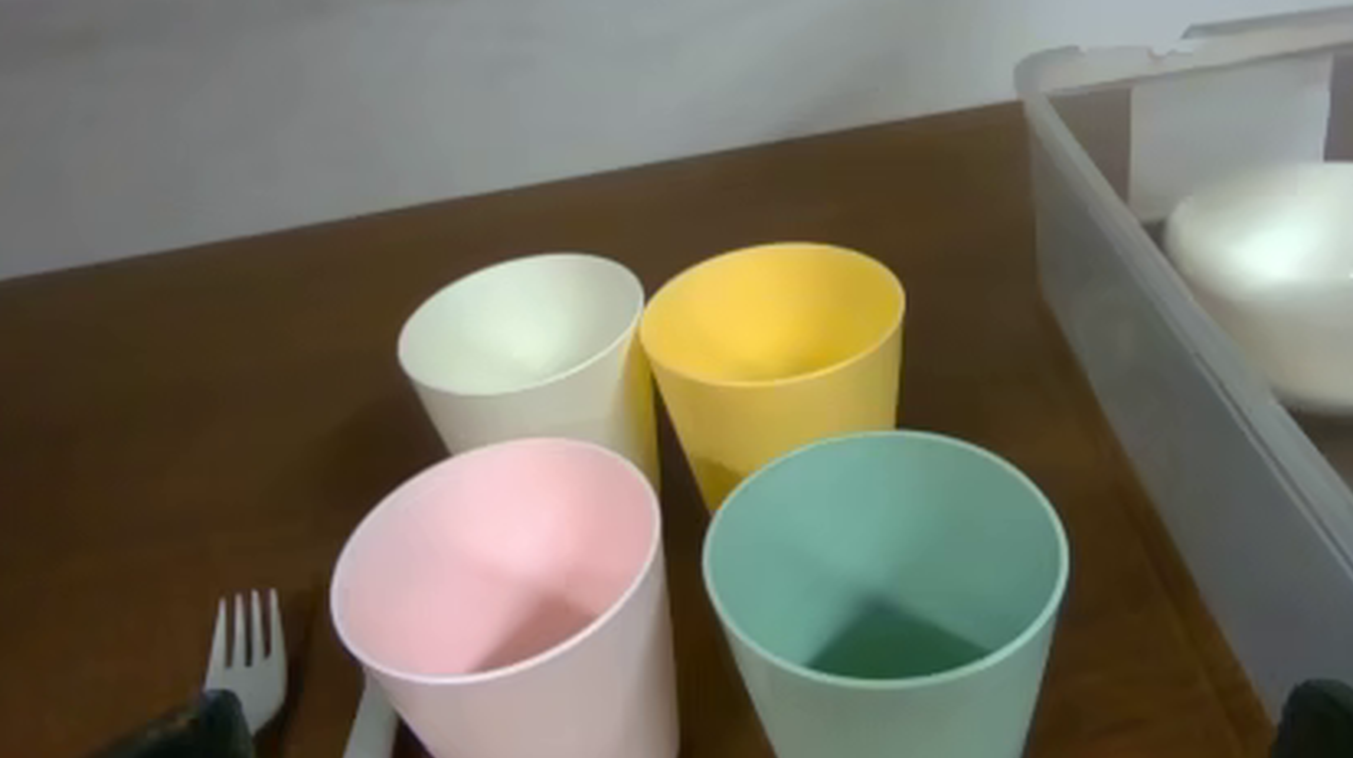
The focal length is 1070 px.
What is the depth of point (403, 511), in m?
0.258
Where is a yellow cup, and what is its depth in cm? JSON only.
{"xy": [779, 318], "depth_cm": 34.6}
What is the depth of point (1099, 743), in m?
0.275
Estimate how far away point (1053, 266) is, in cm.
41.7
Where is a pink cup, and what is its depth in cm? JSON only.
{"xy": [501, 622], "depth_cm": 28.7}
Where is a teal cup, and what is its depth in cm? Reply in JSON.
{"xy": [887, 540], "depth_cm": 26.9}
